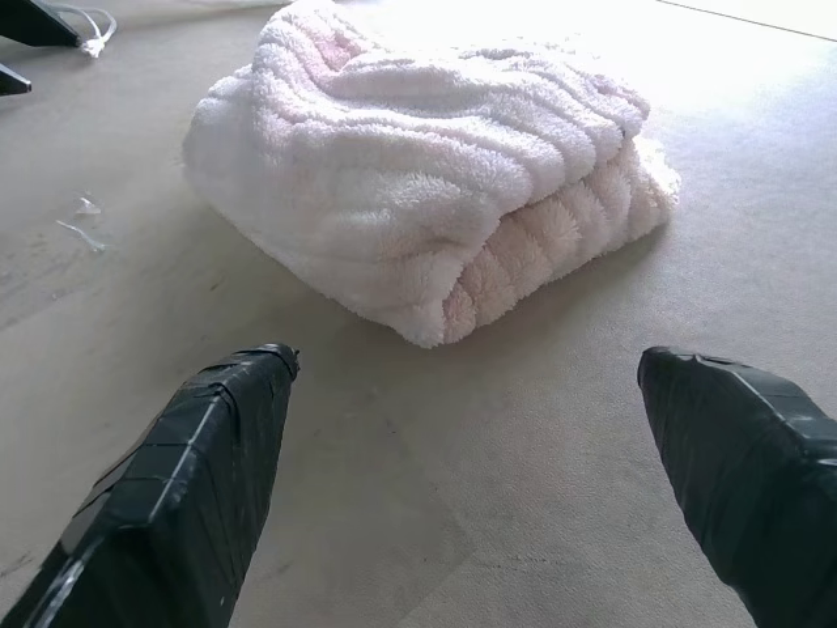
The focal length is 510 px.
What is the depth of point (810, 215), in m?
0.160
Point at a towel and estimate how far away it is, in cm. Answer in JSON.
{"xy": [419, 185], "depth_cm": 12.6}
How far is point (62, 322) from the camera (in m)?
0.162
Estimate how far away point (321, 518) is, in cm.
11.1
